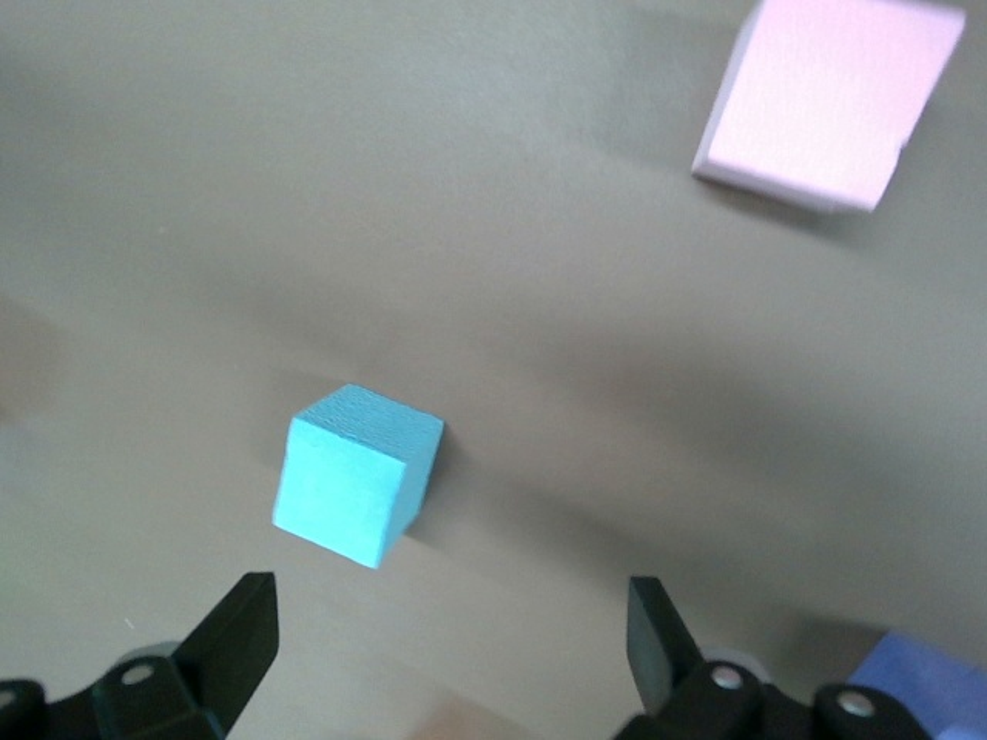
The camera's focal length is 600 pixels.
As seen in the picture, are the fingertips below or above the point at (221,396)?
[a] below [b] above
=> [a] below
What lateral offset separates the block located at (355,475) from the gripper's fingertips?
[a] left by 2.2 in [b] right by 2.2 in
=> [a] left by 2.2 in
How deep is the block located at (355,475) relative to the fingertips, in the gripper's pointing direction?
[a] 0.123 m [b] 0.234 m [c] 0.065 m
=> [a] 0.123 m
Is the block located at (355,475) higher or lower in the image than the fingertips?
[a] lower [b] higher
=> [b] higher
